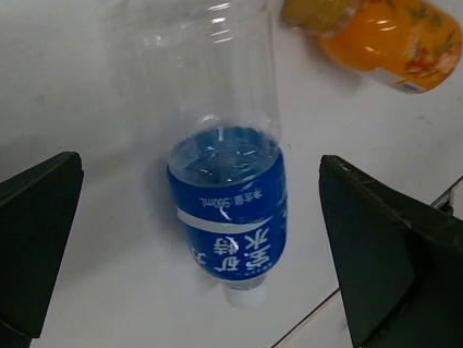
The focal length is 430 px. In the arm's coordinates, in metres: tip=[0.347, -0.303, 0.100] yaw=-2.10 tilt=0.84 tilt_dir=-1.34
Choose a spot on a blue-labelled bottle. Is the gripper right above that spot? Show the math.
Blue-labelled bottle: pixel (203, 24)
Where the gripper would land: (91, 101)
Offset right in the image ≈ 0.041 m
Offset up in the image ≈ 0.039 m
Image right, in the arm's axes = (cos(yaw), sin(yaw)) = (cos(-2.10), sin(-2.10)) = (-0.505, -0.863)
Image up, in the arm's axes = (-sin(yaw), cos(yaw)) = (0.863, -0.505)
Move = offset right · image right + offset up · image up = 0.041 · (-0.505, -0.863) + 0.039 · (0.863, -0.505) = (0.013, -0.055) m
Target = tip + move = (0.347, -0.303) + (0.013, -0.055) = (0.360, -0.358) m
Length of the move = √(0.013² + (-0.055)²) = 0.057 m
Lined up (within 0.02 m)? 0.057 ≥ 0.02, so no
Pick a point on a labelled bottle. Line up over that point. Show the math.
Labelled bottle: pixel (377, 30)
Where the gripper would land: (91, 101)
Offset right in the image ≈ 0.162 m
Offset up in the image ≈ 0.028 m
Image right, in the arm's axes = (cos(yaw), sin(yaw)) = (cos(-2.10), sin(-2.10)) = (-0.505, -0.863)
Image up, in the arm's axes = (-sin(yaw), cos(yaw)) = (0.863, -0.505)
Move = offset right · image right + offset up · image up = 0.162 · (-0.505, -0.863) + 0.028 · (0.863, -0.505) = (-0.058, -0.154) m
Target = tip + move = (0.347, -0.303) + (-0.058, -0.154) = (0.289, -0.457) m
Length of the move = √((-0.058)² + (-0.154)²) = 0.165 m
Lined up before the move (within 0.02 m)? 0.165 ≥ 0.02, so no
